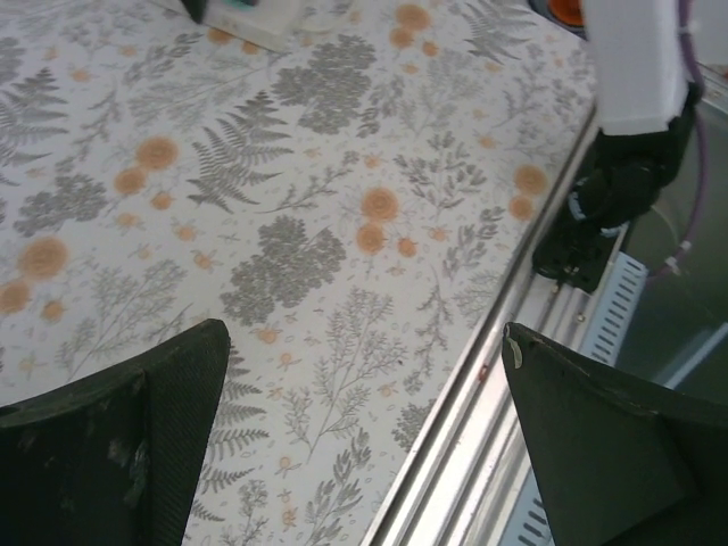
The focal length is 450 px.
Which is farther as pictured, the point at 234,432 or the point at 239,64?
the point at 239,64

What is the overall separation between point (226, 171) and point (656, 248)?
48.4 cm

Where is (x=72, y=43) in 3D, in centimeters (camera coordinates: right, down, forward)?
(-32.1, -25.7, 49.2)

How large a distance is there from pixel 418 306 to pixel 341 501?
18.8 centimetres

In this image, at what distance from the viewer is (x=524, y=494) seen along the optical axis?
1.293 ft

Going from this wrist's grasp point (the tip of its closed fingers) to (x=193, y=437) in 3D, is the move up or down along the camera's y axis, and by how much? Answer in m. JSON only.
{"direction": "down", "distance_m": 0.026}

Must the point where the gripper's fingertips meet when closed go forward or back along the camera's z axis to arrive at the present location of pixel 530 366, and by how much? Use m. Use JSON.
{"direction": "back", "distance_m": 0.028}

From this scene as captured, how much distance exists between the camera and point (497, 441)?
40.8cm

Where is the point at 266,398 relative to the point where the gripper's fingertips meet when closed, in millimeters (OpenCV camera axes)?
(-84, 92, 245)

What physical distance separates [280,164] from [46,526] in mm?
436

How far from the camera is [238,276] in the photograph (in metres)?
0.428

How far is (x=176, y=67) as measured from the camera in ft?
1.641

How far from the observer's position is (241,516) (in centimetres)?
36.1

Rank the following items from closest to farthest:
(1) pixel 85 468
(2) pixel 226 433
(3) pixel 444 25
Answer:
(1) pixel 85 468, (2) pixel 226 433, (3) pixel 444 25

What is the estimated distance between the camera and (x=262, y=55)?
522 millimetres

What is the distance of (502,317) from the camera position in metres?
0.450

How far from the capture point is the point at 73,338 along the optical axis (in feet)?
1.278

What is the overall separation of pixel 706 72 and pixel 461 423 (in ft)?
1.970

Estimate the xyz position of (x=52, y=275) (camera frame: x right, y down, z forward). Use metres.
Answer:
(-0.282, 0.002, 0.406)

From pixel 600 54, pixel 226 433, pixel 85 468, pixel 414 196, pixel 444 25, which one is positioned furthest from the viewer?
pixel 444 25

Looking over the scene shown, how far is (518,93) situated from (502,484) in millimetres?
447

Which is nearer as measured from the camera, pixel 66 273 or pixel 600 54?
pixel 600 54

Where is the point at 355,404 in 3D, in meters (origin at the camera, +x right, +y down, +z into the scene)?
(-0.004, 0.118, 0.402)

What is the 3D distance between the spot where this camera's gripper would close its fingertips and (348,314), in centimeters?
28.1

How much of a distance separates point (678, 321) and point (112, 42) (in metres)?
0.698

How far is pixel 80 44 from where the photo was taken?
494 mm

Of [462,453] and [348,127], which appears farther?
[348,127]
